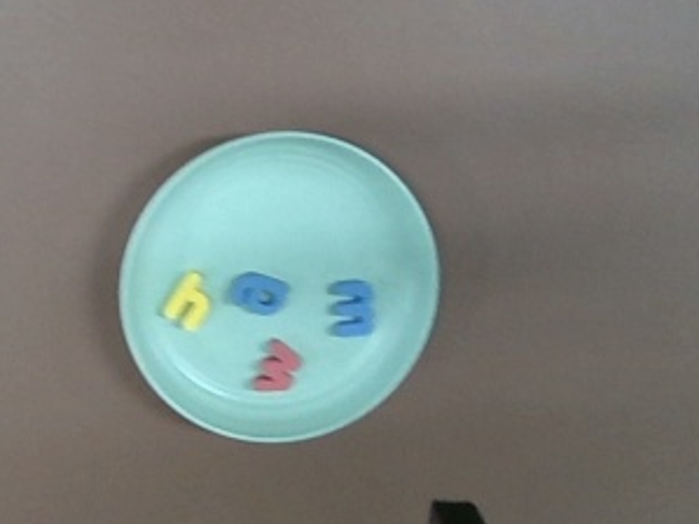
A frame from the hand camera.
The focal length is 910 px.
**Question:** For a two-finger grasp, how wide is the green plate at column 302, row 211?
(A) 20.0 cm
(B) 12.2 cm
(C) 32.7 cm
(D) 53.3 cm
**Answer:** A

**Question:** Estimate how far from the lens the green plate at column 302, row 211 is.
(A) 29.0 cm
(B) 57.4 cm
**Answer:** B

